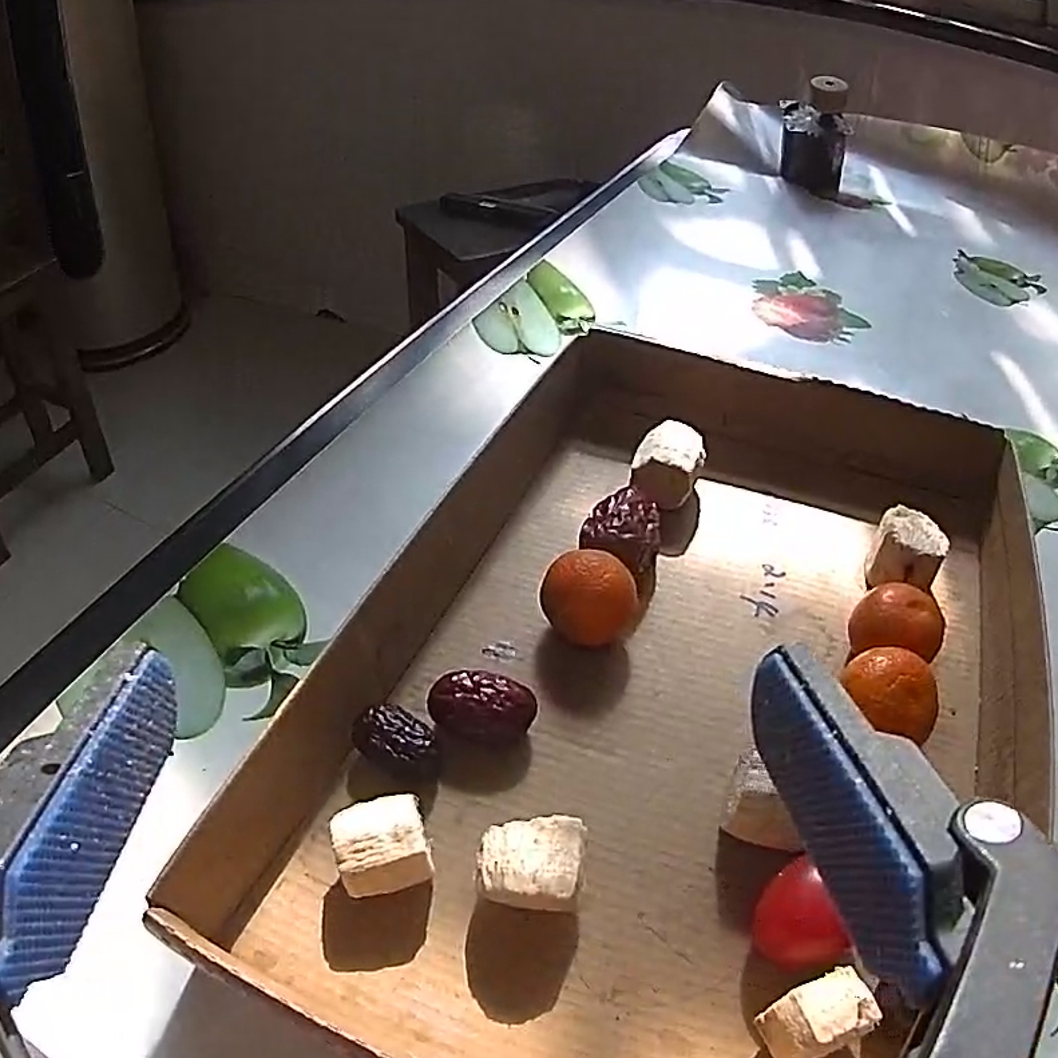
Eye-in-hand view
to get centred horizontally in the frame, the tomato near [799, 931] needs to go left.
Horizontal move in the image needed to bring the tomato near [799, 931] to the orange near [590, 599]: left.
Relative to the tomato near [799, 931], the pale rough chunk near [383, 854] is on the left in the image.
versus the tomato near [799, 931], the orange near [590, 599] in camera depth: farther
